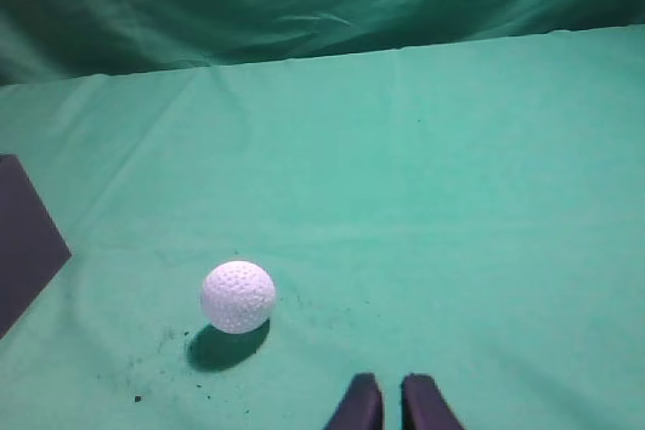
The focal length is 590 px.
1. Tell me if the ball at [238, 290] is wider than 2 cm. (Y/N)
Y
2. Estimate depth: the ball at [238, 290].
30.4 cm
